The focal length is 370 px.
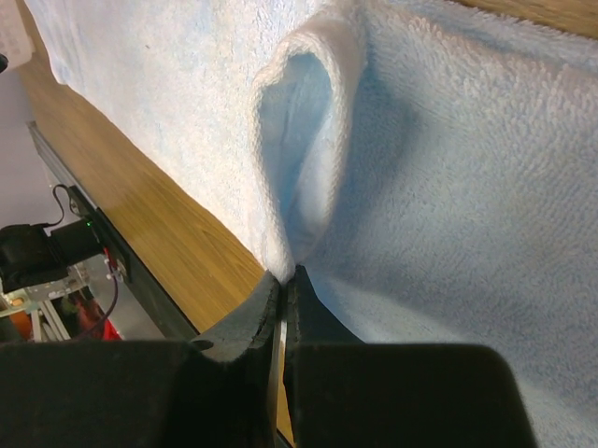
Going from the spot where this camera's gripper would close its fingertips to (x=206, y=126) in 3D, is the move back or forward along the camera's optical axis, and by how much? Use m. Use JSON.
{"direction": "forward", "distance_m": 0.073}

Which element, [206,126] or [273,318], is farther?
[206,126]

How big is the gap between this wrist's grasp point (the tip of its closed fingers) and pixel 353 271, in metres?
0.038

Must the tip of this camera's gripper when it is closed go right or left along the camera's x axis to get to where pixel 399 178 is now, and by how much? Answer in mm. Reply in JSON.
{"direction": "right", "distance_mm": 41}

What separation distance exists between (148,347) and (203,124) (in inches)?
8.23

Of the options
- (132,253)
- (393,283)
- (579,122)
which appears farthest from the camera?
(132,253)

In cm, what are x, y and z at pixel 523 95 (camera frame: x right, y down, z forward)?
(5.9, -3.5, 9.7)

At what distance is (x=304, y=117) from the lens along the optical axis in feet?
0.419

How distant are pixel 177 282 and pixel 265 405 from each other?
0.376 meters

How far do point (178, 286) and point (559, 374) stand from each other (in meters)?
0.373

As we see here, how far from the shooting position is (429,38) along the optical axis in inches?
4.17

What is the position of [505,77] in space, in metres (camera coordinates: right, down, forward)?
(0.055, -0.040, 0.098)

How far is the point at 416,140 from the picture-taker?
124 millimetres

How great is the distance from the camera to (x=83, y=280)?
87.7 centimetres

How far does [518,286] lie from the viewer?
122mm

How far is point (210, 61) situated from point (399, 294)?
150 mm

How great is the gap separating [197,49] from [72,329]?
2.414m

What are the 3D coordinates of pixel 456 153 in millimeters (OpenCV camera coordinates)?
(49, -23, 117)

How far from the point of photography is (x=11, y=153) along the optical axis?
27.48 inches

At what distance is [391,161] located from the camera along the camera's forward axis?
5.28 inches

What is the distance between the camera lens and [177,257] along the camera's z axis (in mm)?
381

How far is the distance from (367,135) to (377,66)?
2.5 cm

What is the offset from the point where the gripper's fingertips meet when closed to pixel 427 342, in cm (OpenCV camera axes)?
(6.0, 3.1, 1.1)

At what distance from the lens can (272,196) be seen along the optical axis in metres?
0.127

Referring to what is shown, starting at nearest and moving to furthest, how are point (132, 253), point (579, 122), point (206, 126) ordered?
1. point (579, 122)
2. point (206, 126)
3. point (132, 253)

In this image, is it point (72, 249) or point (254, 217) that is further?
point (72, 249)

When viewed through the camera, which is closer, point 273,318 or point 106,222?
point 273,318
